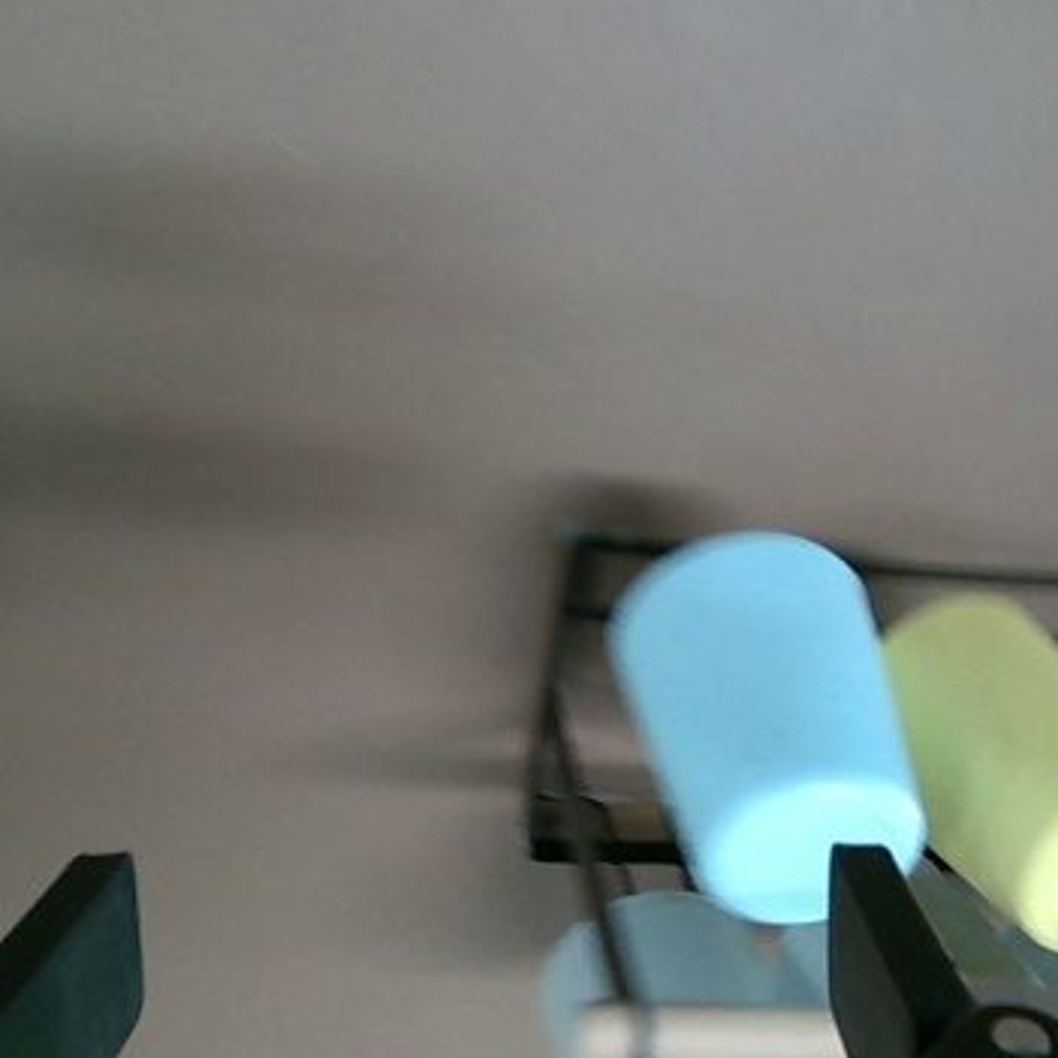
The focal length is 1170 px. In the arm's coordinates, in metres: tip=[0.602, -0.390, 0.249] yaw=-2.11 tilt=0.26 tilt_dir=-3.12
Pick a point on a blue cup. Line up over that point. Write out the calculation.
Blue cup: pixel (767, 721)
Going straight down, the gripper lands at: (429, 389)
Offset right in the picture ~ 0.079 m
Offset up in the picture ~ -0.055 m
Picture right, in the arm's axes = (cos(yaw), sin(yaw)) = (cos(-2.11), sin(-2.11)) = (-0.513, -0.858)
Picture up, in the arm's axes = (-sin(yaw), cos(yaw)) = (0.858, -0.513)
Move = offset right * picture right + offset up * picture up = 0.079 * (-0.513, -0.858) + (-0.055) * (0.858, -0.513) = (-0.088, -0.040) m
Target = tip + move = (0.602, -0.390) + (-0.088, -0.040) = (0.514, -0.430) m
Distance to move = sqrt((-0.088)**2 + (-0.040)**2) = 0.097 m
Lined up before moving (within 0.02 m)? 0.097 >= 0.02, so no
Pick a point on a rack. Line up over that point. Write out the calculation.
Rack: pixel (556, 733)
Going straight down, the gripper lands at: (429, 389)
Offset right in the picture ~ 0.039 m
Offset up in the picture ~ -0.131 m
Picture right, in the arm's axes = (cos(yaw), sin(yaw)) = (cos(-2.11), sin(-2.11)) = (-0.513, -0.858)
Picture up, in the arm's axes = (-sin(yaw), cos(yaw)) = (0.858, -0.513)
Move = offset right * picture right + offset up * picture up = 0.039 * (-0.513, -0.858) + (-0.131) * (0.858, -0.513) = (-0.132, 0.034) m
Target = tip + move = (0.602, -0.390) + (-0.132, 0.034) = (0.470, -0.356) m
Distance to move = sqrt((-0.132)**2 + 0.034**2) = 0.136 m
Lined up before moving (within 0.02 m)? 0.136 >= 0.02, so no
